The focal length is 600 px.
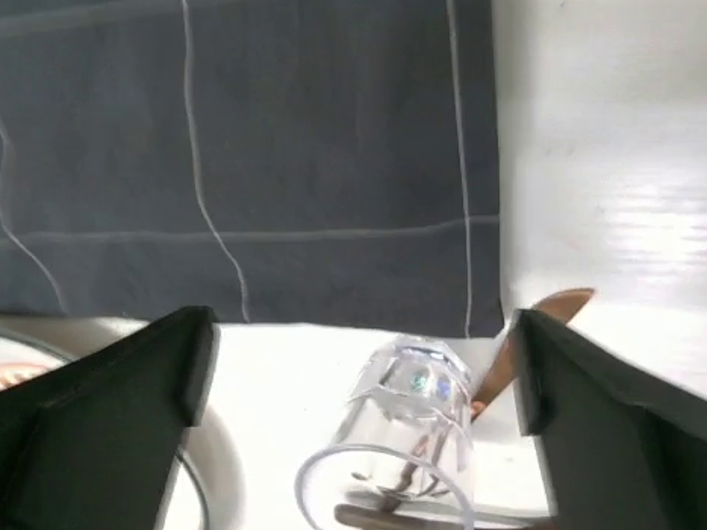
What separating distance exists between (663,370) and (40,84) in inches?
10.62

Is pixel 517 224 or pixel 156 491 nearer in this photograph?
pixel 156 491

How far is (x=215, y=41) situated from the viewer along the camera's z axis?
207mm

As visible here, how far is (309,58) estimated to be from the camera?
0.20m

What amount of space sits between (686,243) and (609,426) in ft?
0.45

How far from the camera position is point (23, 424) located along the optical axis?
0.08 m

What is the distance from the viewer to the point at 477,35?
181 millimetres

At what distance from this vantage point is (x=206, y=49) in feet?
0.69

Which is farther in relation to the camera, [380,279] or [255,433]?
[255,433]

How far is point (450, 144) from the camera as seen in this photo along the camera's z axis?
0.654 ft

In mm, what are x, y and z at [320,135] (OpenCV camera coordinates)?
(-12, -46, 211)

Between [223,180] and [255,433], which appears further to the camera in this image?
[255,433]

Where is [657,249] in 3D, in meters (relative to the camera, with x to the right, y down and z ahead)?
(0.108, -0.006, 0.205)

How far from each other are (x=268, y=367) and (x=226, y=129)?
4.74 inches

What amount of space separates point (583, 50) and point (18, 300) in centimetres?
27.3

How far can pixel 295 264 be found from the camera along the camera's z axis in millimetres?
238

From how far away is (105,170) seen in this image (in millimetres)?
241

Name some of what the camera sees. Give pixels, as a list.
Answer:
- glass [401,455]
